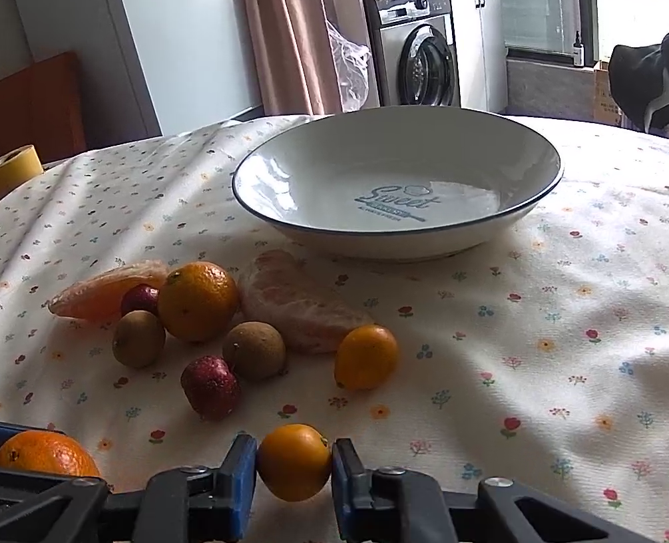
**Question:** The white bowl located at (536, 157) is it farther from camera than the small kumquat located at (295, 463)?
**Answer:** Yes.

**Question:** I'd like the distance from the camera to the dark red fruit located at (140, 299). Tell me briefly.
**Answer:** Approximately 9.5 in.

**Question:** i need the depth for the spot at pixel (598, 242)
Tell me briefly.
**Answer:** 10.1 in or so.

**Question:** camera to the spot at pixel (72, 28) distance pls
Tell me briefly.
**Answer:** Close to 38.4 in.

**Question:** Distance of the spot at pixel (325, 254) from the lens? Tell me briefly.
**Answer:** Depth: 11.1 in.

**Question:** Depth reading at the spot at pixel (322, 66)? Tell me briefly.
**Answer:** It's roughly 50.6 in from the lens.

